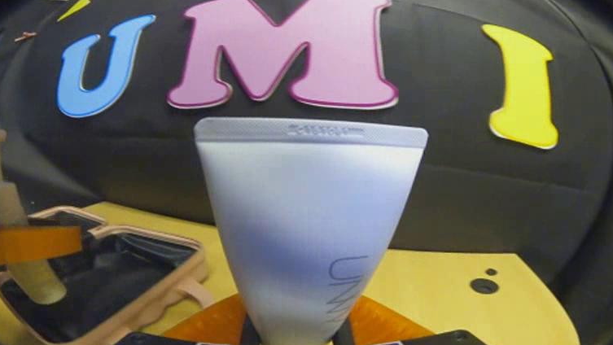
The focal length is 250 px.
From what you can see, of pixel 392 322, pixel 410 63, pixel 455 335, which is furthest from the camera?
pixel 410 63

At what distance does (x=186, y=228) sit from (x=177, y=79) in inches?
14.11

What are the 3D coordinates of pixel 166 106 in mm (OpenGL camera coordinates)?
(-264, 155, -400)

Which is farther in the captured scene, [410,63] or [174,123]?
[174,123]

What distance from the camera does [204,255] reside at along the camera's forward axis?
0.316m

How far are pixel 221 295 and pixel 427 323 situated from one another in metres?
0.281

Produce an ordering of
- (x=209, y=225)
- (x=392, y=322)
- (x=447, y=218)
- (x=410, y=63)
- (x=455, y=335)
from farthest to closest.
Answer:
(x=209, y=225) → (x=447, y=218) → (x=410, y=63) → (x=392, y=322) → (x=455, y=335)

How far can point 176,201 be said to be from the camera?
49.1cm

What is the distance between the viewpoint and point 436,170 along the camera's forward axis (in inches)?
14.67

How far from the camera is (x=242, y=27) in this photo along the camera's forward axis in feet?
1.094

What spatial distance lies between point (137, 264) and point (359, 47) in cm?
51.7

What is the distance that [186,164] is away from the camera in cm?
44.3

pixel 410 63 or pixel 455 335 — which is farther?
pixel 410 63

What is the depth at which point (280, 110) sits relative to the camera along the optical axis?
1.239 feet

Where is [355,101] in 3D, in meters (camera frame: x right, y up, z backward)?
(0.074, 0.125, -0.356)

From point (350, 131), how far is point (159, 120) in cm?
48.2

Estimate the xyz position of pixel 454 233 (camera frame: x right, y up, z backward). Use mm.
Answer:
(297, -125, -406)

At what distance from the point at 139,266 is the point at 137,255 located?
4.2 centimetres

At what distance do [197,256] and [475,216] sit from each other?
1.619 ft

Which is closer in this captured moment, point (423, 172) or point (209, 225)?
point (423, 172)

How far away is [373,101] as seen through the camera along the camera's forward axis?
35.1cm

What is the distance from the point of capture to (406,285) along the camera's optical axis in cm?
31.0

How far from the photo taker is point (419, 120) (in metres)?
0.350
